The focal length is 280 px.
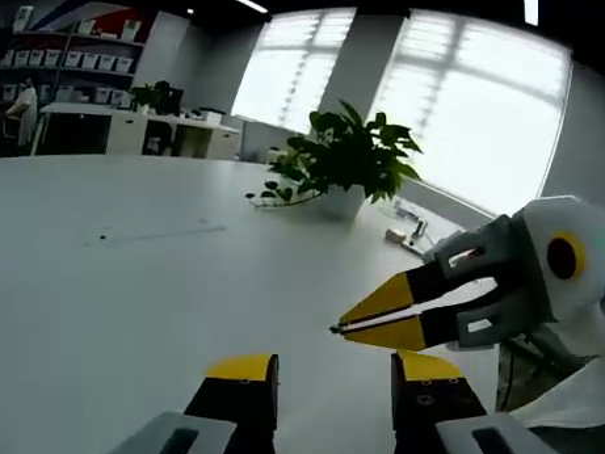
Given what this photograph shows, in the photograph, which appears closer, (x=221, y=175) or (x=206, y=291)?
(x=206, y=291)

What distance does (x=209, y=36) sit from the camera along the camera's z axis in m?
4.366

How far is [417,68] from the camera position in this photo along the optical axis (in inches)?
86.90

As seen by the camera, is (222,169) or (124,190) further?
(222,169)

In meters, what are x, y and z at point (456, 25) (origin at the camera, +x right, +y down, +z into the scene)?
(1.435, -2.010, 1.877)

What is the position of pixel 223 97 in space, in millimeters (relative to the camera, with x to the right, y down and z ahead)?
(-1341, -2130, 4129)

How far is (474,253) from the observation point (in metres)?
0.151

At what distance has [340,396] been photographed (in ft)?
0.819

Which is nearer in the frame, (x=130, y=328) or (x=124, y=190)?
(x=130, y=328)

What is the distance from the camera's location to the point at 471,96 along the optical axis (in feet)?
6.306

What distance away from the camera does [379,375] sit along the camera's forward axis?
29.1 cm

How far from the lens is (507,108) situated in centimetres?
173.0

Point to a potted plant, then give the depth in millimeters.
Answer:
[345,162], 785 millimeters

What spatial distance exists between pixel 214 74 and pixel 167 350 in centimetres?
519.6

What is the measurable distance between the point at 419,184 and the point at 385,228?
1572mm

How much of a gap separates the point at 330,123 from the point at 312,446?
797 millimetres

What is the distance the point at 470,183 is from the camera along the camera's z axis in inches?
79.62

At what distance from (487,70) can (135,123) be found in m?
3.346

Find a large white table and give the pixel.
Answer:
(51, 309)
